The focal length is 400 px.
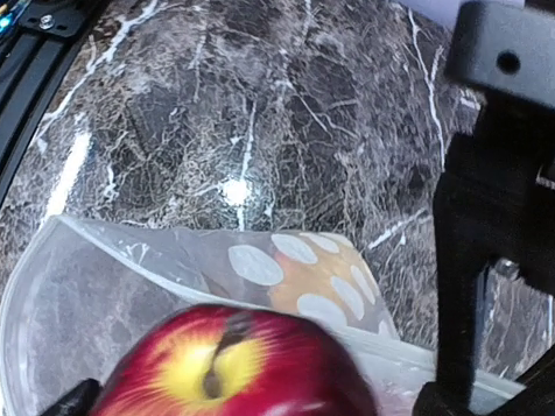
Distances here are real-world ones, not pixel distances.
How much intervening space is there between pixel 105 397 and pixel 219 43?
1.224ft

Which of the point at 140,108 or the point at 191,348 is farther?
the point at 140,108

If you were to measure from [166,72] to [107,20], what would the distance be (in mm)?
92

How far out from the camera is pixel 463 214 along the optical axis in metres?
0.07

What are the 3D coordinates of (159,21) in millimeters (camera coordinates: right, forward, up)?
(-121, 369, 193)

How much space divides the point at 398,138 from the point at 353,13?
0.18 meters

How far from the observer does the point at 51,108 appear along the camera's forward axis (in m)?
0.31

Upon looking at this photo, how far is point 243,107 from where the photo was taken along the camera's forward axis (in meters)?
0.37

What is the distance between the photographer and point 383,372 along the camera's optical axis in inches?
4.02

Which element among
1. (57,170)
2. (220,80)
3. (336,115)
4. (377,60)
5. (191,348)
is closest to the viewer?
(191,348)

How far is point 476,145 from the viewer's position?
0.07 m

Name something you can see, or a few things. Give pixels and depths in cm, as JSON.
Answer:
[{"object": "red apple", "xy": [234, 403], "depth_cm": 7.2}]

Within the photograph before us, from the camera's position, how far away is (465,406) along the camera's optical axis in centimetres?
8.7

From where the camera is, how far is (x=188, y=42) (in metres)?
0.37

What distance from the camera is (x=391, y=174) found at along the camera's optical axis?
1.318 feet

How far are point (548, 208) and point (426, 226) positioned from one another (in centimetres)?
34.9

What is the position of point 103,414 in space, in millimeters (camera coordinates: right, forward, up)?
(-37, 72, -44)

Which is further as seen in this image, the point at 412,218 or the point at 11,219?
the point at 412,218
